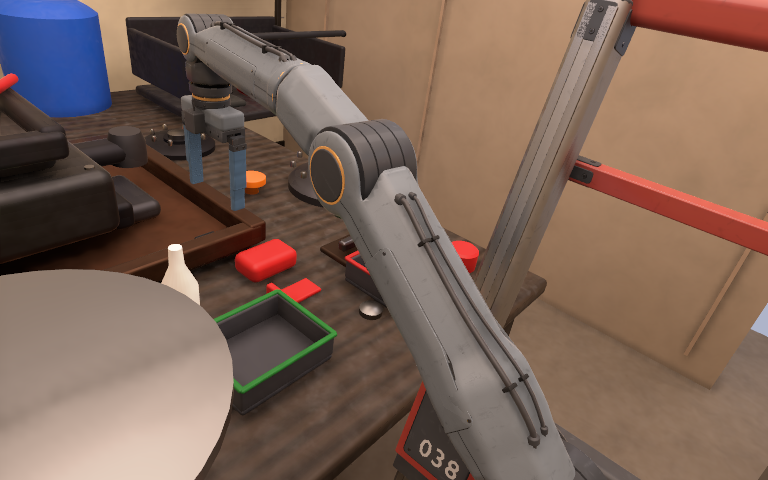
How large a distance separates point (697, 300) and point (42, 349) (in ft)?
7.930

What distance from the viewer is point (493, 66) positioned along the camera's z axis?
2.451 m

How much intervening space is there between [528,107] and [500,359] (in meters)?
2.135

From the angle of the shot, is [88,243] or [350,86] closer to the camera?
[88,243]

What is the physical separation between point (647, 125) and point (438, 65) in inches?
43.10

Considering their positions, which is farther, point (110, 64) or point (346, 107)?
point (110, 64)

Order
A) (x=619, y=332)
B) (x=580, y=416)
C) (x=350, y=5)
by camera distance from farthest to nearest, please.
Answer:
(x=350, y=5), (x=619, y=332), (x=580, y=416)

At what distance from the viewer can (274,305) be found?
1080 mm

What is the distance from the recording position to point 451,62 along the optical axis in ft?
8.522

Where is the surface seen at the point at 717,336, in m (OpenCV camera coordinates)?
(1.456, 0.421, 2.163)

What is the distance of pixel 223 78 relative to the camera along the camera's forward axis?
0.760 m

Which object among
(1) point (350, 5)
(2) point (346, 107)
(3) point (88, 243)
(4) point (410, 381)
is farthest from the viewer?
(1) point (350, 5)

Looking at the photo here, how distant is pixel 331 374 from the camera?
3.241 ft

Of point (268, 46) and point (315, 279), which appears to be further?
point (315, 279)

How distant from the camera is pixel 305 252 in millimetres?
1351

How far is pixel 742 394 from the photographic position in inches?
88.94

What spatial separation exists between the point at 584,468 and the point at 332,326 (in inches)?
27.16

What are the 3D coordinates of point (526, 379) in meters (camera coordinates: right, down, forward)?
(0.140, 0.137, 0.485)

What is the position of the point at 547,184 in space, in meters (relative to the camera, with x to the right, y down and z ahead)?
(0.203, -0.069, 0.615)

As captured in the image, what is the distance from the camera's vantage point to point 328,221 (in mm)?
1513

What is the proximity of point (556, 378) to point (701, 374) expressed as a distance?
686 millimetres

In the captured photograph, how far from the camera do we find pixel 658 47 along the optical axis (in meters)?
1.969

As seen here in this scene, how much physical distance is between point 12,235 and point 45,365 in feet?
2.493
